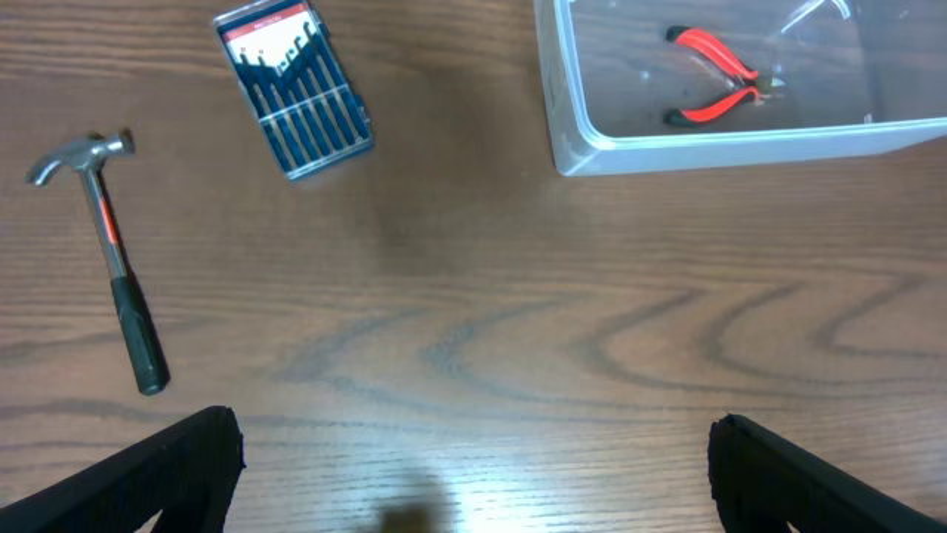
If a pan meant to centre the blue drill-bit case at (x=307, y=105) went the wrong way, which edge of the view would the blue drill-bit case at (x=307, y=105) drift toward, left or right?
left
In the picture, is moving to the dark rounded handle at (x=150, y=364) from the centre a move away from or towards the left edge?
towards
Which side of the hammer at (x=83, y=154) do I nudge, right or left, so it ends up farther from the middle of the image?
right
